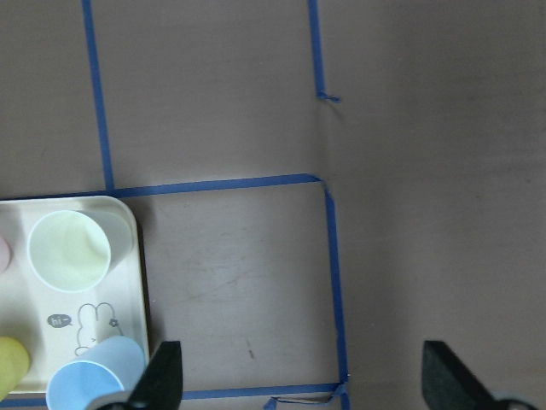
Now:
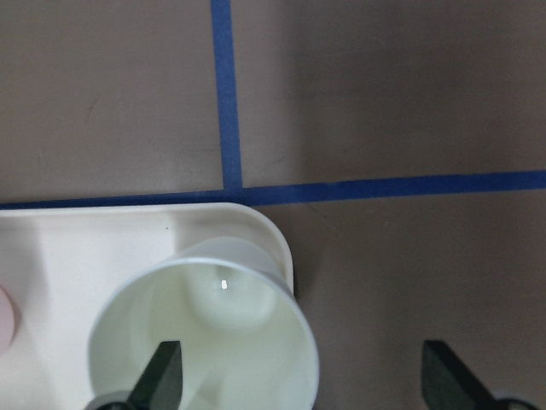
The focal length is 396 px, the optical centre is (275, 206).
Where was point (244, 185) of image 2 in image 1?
[115, 188]
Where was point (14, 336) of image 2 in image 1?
[9, 262]
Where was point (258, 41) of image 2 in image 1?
[117, 120]
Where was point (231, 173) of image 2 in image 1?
[108, 182]
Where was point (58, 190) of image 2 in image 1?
[29, 191]
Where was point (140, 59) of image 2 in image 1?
[64, 130]
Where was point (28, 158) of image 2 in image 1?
[15, 177]
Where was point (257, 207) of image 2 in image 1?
[121, 197]
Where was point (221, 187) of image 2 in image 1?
[104, 189]
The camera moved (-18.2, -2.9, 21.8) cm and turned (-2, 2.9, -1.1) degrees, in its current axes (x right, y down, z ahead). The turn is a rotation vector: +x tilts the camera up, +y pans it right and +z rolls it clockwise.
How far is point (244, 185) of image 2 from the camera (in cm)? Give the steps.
Match in image 1: (115, 188)
Lens distortion: small
Without the rotation = (115, 188) rotated by (2, -2.9, 1.1) degrees = (91, 170)
Shift in x = 91 − 244 = -153 px
Pixels from centre = 91 − 275 = -184 px
Depth = (focal length × move right − pixels from centre × move ahead) ÷ shift = (396 × (-18.2) − (-184) × 21.8) ÷ (-153) = (-7207.2 − (-4011.2)) ÷ (-153) = -3196 ÷ (-153) = 20.9 cm
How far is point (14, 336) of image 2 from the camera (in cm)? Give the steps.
Match in image 1: (9, 262)
Lens distortion: small
Without the rotation = (9, 262) rotated by (2, -2.9, 1.1) degrees = (-21, 244)
Shift in y = 244 − 336 = -92 px
Pixels from centre = 244 − 206 = 38 px
Depth = (focal length × move down − pixels from centre × move ahead) ÷ shift = (396 × (-2.9) − 38 × 21.8) ÷ (-92) = (-1148.4 − 828.4) ÷ (-92) = -1976.8 ÷ (-92) = 21.5 cm
